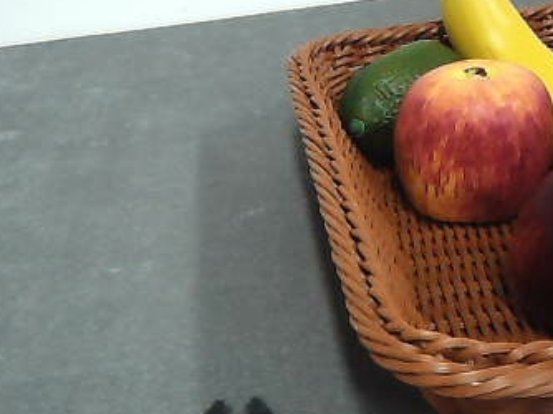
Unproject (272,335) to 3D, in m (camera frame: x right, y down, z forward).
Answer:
(-0.002, 0.054, 0.315)

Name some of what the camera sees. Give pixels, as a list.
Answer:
- brown wicker basket (391, 274)

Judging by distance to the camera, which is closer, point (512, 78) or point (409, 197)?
point (512, 78)

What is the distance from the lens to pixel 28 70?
64.2 centimetres

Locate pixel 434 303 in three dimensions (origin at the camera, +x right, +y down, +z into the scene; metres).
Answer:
(0.064, 0.040, 0.308)

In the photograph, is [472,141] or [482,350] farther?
[472,141]

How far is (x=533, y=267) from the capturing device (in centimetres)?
27.4

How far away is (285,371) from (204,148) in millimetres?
214

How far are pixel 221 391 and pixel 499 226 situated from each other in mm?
153

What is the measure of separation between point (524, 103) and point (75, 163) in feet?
0.904

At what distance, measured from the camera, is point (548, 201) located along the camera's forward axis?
0.888ft

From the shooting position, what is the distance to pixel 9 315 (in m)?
0.341

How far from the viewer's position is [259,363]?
30.1cm

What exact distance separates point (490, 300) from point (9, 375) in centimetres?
20.0

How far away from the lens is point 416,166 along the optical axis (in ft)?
1.119

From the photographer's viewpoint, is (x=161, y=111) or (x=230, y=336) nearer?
(x=230, y=336)

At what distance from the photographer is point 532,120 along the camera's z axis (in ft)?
1.065

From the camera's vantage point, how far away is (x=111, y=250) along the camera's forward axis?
15.00 inches
